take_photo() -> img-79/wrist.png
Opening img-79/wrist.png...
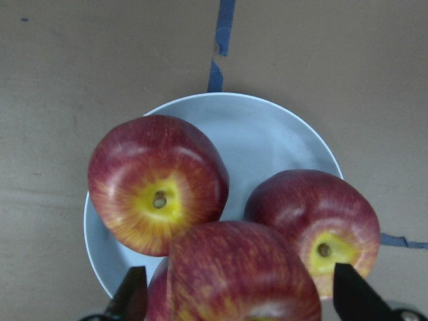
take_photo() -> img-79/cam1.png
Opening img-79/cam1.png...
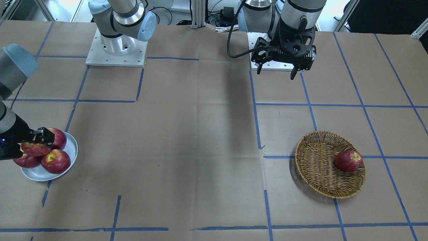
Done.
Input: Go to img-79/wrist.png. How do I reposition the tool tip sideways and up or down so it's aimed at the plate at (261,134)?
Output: 1.9 cm to the right; 7.1 cm up
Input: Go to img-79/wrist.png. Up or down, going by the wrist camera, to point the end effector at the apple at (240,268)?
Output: up
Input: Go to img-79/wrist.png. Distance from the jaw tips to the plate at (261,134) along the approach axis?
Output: about 6.5 cm
